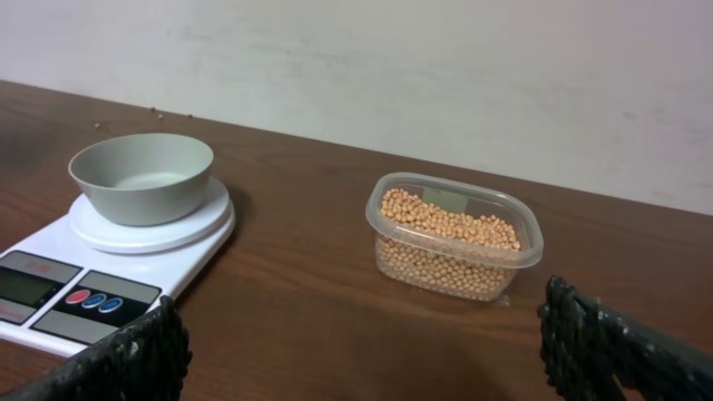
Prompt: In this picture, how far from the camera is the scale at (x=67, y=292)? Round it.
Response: about 28 centimetres

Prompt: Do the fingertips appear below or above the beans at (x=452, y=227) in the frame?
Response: below

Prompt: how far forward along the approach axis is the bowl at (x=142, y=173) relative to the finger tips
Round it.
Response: about 29 centimetres

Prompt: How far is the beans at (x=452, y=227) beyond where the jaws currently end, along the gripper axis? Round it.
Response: about 25 centimetres

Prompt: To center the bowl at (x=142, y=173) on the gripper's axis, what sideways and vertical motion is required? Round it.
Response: left 23 centimetres, then down 6 centimetres

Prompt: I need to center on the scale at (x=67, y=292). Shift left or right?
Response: left

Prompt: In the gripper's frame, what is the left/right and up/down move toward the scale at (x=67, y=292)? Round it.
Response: left 22 centimetres, then down 11 centimetres

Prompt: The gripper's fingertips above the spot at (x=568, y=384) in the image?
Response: yes

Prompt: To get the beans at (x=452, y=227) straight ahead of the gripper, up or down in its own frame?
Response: down

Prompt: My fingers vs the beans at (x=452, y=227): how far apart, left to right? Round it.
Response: right 10 centimetres

